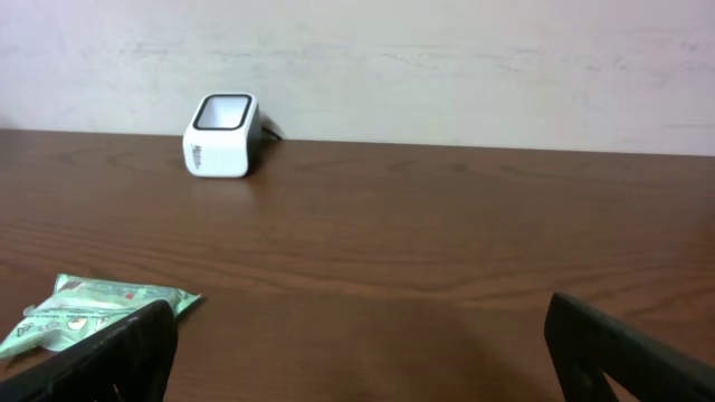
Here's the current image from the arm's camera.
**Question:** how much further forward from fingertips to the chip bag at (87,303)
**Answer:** 14.3 centimeters

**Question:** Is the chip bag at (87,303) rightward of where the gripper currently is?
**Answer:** no

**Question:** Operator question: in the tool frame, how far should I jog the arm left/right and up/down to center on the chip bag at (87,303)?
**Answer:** left by 20.5 centimeters and down by 11.5 centimeters

